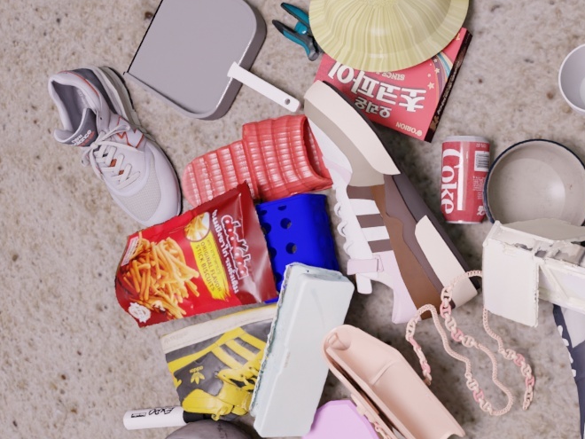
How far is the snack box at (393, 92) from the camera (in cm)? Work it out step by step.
Edge pixels: (321, 56), (446, 105)
Real size across the line of sight ≈ 15.6 cm
Apparent size = sqrt((446 - 321)^2 + (105 - 56)^2) = 134 px
Focal length ≈ 810 px
Depth = focal length * real size / apparent size = 810 * 15.6 / 134 = 94.3 cm
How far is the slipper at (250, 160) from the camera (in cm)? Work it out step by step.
Edge pixels: (181, 183), (322, 155)
Real size across the line of sight ≈ 17.5 cm
Apparent size = sqrt((322 - 181)^2 + (183 - 155)^2) = 144 px
Depth = focal length * real size / apparent size = 810 * 17.5 / 144 = 98.4 cm
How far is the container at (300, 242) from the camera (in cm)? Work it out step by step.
Edge pixels: (257, 204), (279, 289)
Real size across the line of sight ≈ 10.4 cm
Apparent size = sqrt((279 - 257)^2 + (289 - 204)^2) = 88 px
Depth = focal length * real size / apparent size = 810 * 10.4 / 88 = 95.7 cm
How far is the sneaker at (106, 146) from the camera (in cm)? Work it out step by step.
Edge pixels: (63, 70), (156, 224)
Real size across the line of sight ≈ 22.6 cm
Apparent size = sqrt((156 - 63)^2 + (224 - 70)^2) = 180 px
Depth = focal length * real size / apparent size = 810 * 22.6 / 180 = 101.7 cm
